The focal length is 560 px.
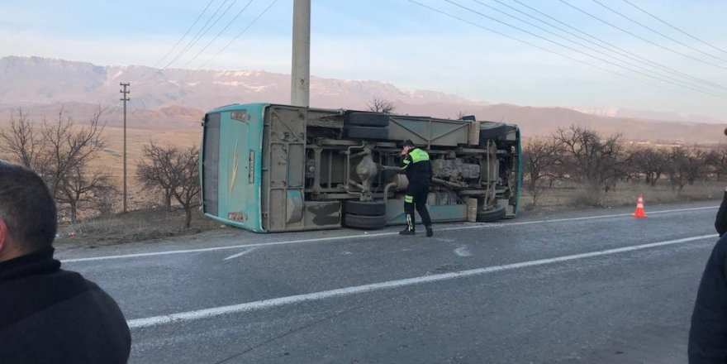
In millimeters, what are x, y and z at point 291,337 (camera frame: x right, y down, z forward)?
(-600, 1292, 4637)

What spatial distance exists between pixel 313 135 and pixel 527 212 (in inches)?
289

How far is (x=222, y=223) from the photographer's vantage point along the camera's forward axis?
10.9 metres

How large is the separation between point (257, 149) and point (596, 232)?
6796 millimetres

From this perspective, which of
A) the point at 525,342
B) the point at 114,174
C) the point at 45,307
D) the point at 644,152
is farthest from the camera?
the point at 114,174

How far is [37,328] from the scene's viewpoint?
1.44 meters

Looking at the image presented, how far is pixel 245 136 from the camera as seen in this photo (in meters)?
9.63

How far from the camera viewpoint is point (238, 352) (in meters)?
4.27

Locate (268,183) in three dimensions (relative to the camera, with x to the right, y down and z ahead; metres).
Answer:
(-1.61, 0.02, 9.54)

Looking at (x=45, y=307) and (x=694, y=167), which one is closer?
(x=45, y=307)

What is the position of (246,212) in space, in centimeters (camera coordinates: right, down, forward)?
(-201, 52, 961)

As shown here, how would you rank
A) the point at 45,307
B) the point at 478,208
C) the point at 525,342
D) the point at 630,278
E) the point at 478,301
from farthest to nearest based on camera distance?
the point at 478,208 → the point at 630,278 → the point at 478,301 → the point at 525,342 → the point at 45,307

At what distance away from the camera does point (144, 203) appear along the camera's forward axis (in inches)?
764

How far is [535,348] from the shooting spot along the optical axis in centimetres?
469

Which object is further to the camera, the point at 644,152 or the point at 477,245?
the point at 644,152

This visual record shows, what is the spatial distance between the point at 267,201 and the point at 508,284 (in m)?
4.51

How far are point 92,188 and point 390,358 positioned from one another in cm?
1657

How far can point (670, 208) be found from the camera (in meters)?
17.6

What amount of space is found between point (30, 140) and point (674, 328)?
58.4ft

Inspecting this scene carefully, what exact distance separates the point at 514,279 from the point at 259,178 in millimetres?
4546

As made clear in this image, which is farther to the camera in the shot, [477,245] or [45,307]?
[477,245]

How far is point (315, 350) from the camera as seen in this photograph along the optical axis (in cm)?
440

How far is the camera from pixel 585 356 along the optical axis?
4.59 metres
